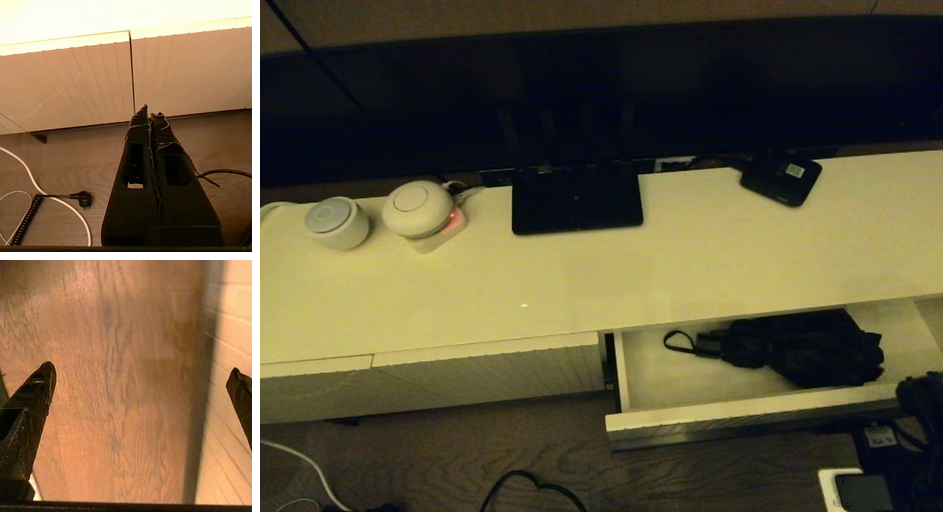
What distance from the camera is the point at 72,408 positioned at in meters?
0.51

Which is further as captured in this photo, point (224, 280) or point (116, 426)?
point (116, 426)

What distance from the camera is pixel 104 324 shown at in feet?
1.43

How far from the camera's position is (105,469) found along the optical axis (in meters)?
0.59

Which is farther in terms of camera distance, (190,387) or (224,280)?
(190,387)

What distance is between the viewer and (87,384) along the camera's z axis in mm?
488

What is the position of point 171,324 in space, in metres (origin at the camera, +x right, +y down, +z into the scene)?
(0.088, -0.121, 0.442)

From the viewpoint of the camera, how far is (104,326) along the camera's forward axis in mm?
438

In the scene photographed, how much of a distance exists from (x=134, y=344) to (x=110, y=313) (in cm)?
7.7

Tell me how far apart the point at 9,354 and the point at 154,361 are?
0.968ft

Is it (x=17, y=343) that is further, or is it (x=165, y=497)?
(x=165, y=497)

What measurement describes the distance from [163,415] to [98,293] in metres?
0.30

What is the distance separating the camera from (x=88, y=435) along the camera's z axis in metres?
0.54

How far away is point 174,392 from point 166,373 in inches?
2.02

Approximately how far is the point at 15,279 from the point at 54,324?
0.323 ft

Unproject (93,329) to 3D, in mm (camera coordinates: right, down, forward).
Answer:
(-64, -110, 439)

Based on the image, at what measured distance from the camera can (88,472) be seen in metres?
0.59

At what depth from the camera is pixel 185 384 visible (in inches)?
19.72

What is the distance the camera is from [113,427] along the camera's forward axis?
0.54 m

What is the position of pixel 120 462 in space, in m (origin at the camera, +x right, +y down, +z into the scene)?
(-0.014, 0.199, 0.583)

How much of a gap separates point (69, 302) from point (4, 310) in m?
0.12
